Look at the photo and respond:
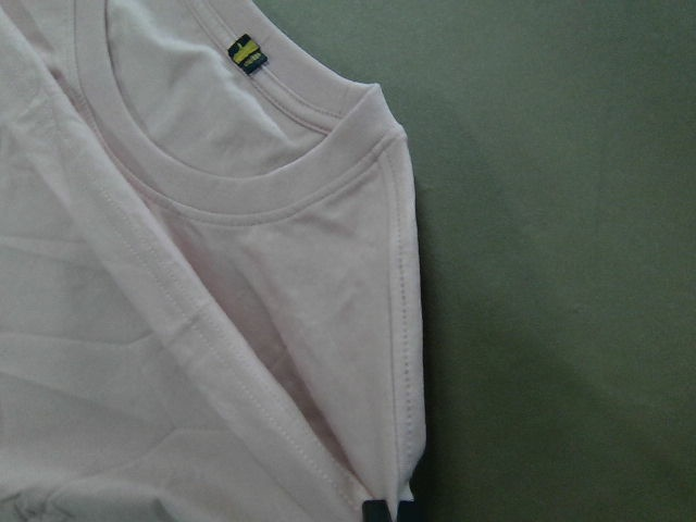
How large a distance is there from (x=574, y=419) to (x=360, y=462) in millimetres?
79

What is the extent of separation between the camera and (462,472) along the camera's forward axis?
18.6 centimetres

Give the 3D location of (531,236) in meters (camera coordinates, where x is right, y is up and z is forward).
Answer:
(0.069, 0.009, 0.192)

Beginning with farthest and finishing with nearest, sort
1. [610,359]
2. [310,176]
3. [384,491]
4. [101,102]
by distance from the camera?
[101,102] → [310,176] → [610,359] → [384,491]

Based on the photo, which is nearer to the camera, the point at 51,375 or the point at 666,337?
the point at 666,337

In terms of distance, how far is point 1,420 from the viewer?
220 mm

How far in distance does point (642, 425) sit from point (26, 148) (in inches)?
11.03

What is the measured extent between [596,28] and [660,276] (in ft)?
0.325

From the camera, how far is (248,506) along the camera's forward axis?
0.185 metres

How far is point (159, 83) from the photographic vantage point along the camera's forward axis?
8.87 inches

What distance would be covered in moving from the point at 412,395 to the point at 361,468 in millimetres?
32

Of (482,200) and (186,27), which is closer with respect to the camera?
(482,200)

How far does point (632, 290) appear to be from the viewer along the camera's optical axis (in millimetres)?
184

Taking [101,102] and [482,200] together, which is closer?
[482,200]

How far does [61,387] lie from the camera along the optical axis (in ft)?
0.712

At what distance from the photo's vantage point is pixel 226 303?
0.208m

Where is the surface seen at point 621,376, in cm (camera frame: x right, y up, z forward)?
(9.8, -4.2, 18.1)

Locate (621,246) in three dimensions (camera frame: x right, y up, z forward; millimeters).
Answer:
(101, 5, 186)

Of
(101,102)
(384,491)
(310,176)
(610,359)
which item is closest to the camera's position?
(384,491)

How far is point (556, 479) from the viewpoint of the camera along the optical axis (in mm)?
181

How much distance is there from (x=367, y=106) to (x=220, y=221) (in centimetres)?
7.7

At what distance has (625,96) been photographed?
19.2 centimetres

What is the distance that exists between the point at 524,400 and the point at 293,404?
0.280 ft
